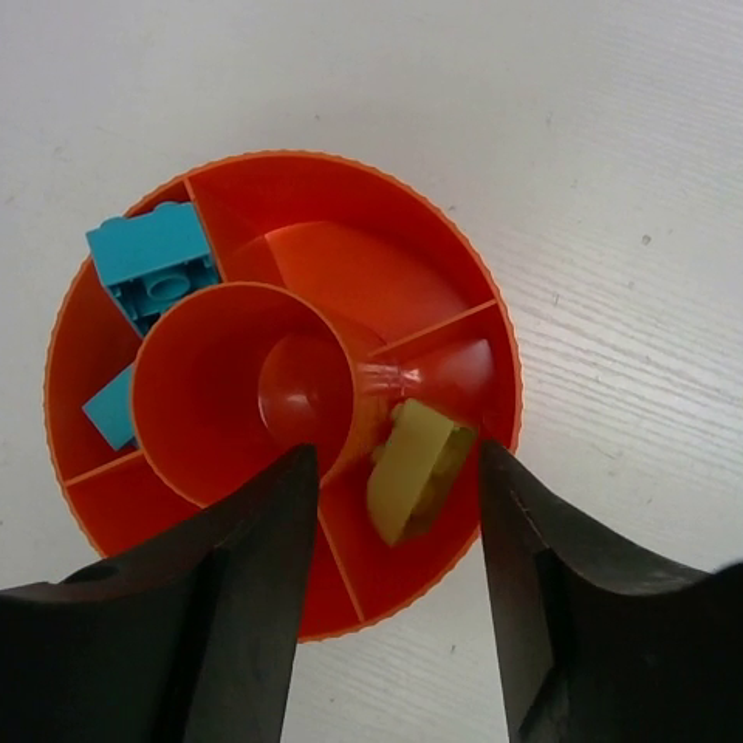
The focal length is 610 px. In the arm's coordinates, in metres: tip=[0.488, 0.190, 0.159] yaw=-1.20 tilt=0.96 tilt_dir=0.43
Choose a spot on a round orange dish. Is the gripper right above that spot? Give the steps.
Round orange dish: at (352, 282)
Going straight down, the gripper lands at: (413, 449)
Gap right in the picture ≈ -0.030 m
Gap up in the picture ≈ 0.064 m
Picture right, in the arm's axes = (cos(yaw), sin(yaw)) = (cos(-1.20), sin(-1.20)) = (0.362, -0.932)
Picture up, in the arm's axes = (-sin(yaw), cos(yaw)) = (0.932, 0.362)
Move = gap right · picture right + gap up · picture up = -0.030 · (0.362, -0.932) + 0.064 · (0.932, 0.362) = (0.049, 0.051) m
Goal = tip + move = (0.488, 0.190) + (0.049, 0.051) = (0.537, 0.241) m
Distance to move = √(0.049² + 0.051²) = 0.071 m
Lined up (within 0.02 m)? 0.071 ≥ 0.02, so no
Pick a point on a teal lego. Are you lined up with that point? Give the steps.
Teal lego: at (154, 259)
Going straight down, the gripper lands at: (413, 449)
Gap right in the picture ≈ -0.074 m
Gap up in the picture ≈ 0.056 m
Picture right, in the arm's axes = (cos(yaw), sin(yaw)) = (cos(-1.20), sin(-1.20)) = (0.362, -0.932)
Picture up, in the arm's axes = (-sin(yaw), cos(yaw)) = (0.932, 0.362)
Move = gap right · picture right + gap up · picture up = -0.074 · (0.362, -0.932) + 0.056 · (0.932, 0.362) = (0.025, 0.089) m
Goal = tip + move = (0.488, 0.190) + (0.025, 0.089) = (0.513, 0.279) m
Distance to move = √(0.025² + 0.089²) = 0.092 m
Lined up (within 0.02 m)? 0.092 ≥ 0.02, so no
